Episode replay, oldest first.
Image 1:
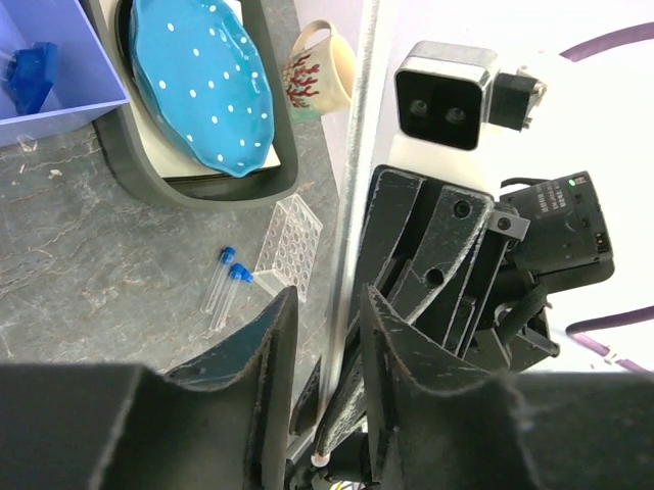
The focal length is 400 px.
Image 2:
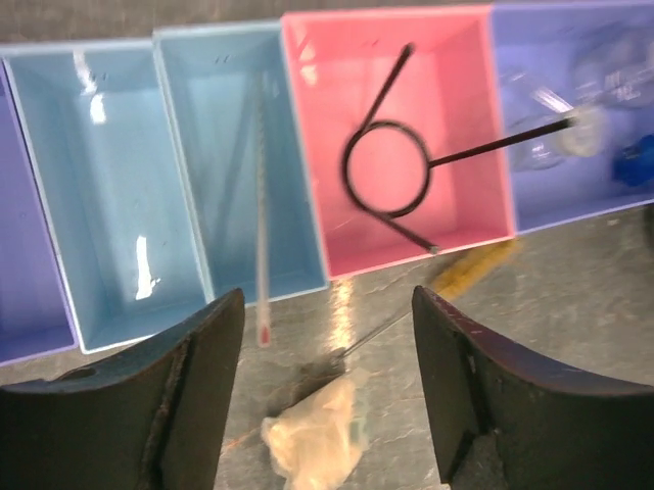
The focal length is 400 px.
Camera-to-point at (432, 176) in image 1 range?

about 19.3 cm

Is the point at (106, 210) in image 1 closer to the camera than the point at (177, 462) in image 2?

no

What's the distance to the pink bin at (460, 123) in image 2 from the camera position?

about 33.1 cm

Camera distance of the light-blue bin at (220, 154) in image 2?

about 30.3 cm

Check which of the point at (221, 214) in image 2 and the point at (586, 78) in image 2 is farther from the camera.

the point at (586, 78) in image 2

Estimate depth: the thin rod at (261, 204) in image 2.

about 31.1 cm

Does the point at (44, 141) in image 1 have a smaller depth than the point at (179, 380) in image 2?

no

